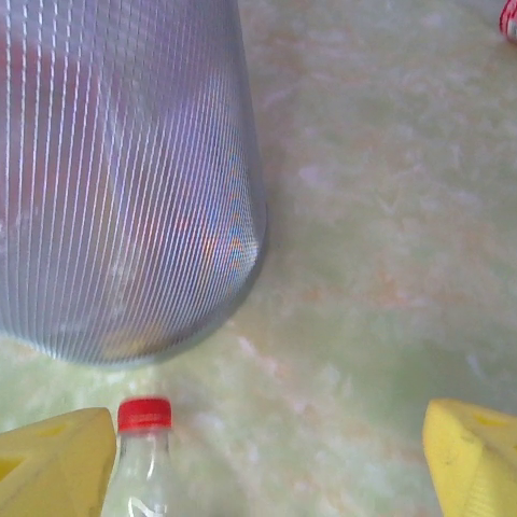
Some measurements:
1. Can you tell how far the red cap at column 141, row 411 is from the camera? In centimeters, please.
23.2 centimeters.
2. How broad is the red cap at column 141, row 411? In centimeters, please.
1.6 centimeters.
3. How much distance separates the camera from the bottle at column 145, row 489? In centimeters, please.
25.0 centimeters.
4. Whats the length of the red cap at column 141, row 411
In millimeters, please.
29 millimeters.
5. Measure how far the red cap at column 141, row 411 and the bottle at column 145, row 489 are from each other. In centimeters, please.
5.7 centimeters.
